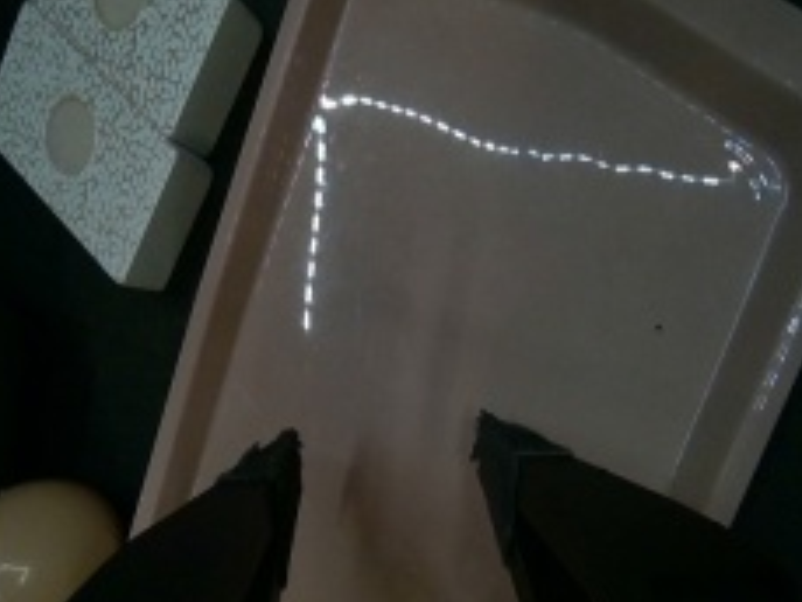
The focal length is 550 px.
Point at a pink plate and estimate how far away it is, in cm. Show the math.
Pixel: (506, 323)
Opposite edges: (199, 301), (751, 471)
Apparent size = √((751 - 199)² + (471 - 301)²) = 578 px
Real size ≈ 14.9 cm
Depth = focal length · real size / apparent size = 550 · 14.9 / 578 = 14.2 cm
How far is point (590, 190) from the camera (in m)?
0.141
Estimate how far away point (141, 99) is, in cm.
16.1
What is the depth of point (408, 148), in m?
0.155
